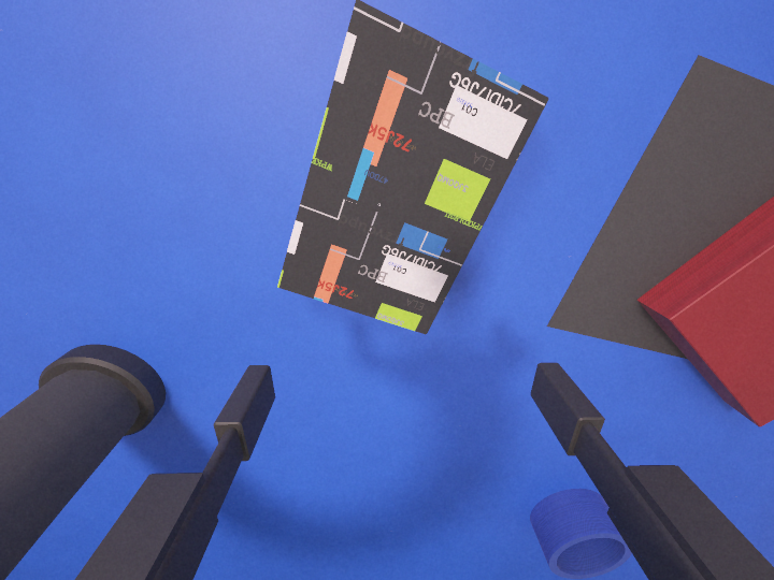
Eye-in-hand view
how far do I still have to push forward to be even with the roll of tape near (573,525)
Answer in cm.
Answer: 10.6cm
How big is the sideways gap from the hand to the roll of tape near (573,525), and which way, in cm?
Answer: right 20.0cm
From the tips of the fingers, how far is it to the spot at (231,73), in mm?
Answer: 207mm
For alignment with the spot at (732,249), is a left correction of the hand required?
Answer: no
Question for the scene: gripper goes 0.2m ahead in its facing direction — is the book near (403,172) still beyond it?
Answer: no
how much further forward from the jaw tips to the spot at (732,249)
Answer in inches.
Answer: 4.7in
